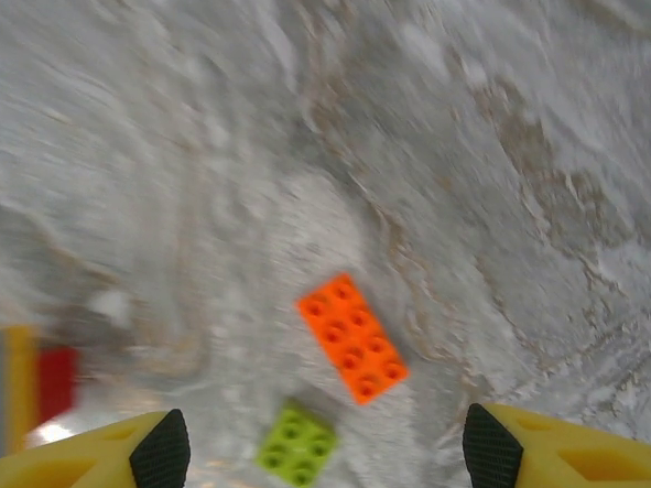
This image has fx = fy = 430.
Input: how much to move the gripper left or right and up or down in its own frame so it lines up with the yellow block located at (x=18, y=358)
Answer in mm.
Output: 125 mm left, 37 mm down
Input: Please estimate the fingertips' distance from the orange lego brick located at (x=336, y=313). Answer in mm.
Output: 129 mm
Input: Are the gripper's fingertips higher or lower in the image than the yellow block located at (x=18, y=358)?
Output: lower
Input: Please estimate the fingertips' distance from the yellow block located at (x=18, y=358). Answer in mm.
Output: 149 mm
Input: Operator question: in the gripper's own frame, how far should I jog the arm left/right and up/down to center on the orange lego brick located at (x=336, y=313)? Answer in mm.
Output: 8 mm right, 45 mm down
